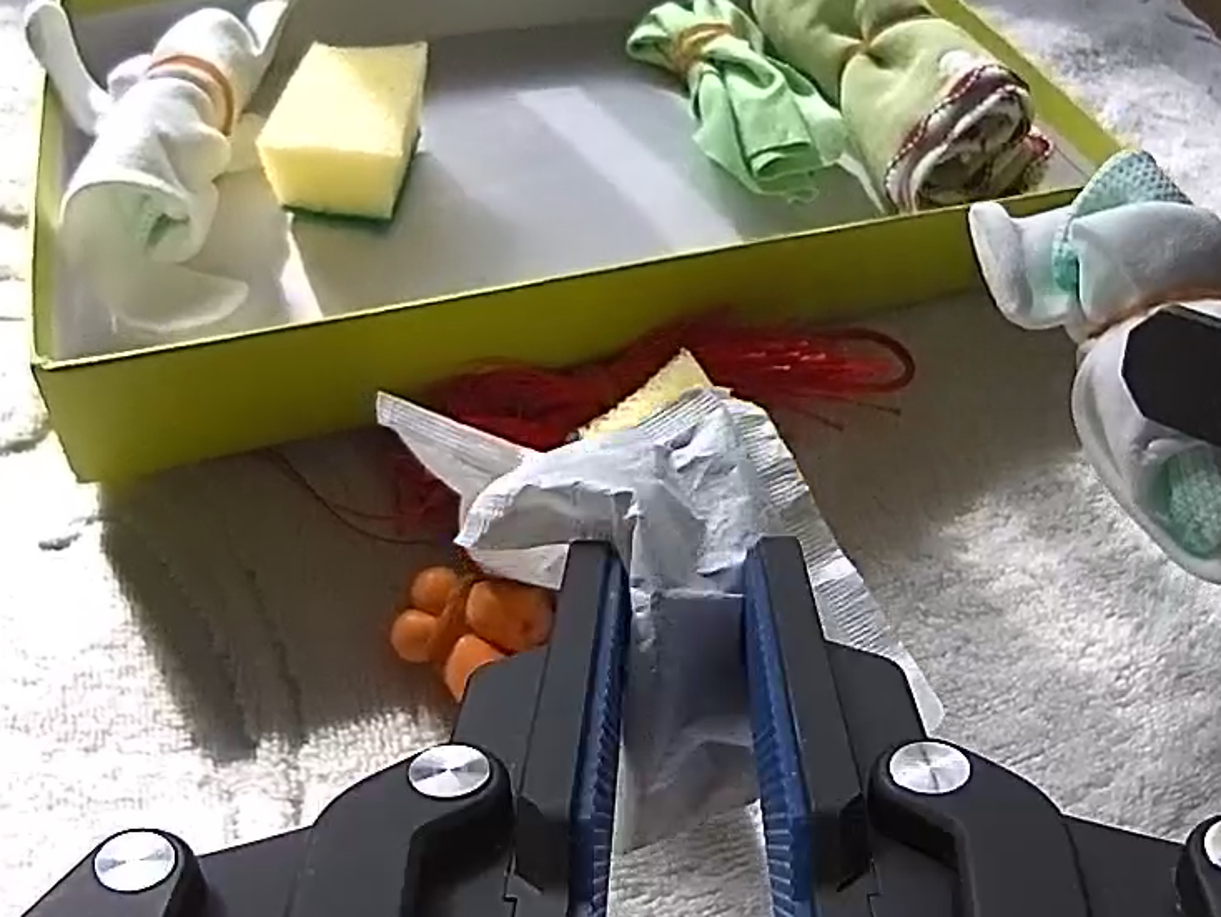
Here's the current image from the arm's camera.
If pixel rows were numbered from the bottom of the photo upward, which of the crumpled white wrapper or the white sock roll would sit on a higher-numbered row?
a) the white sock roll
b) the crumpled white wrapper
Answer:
a
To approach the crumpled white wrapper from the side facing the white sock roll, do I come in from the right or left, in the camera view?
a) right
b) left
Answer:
b
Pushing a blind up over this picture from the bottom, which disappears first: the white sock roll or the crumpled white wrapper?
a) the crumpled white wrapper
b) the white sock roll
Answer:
a
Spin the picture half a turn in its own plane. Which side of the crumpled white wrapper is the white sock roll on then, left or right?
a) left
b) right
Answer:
b
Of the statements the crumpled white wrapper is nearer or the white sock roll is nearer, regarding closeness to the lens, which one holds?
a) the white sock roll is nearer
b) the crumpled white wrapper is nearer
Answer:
b
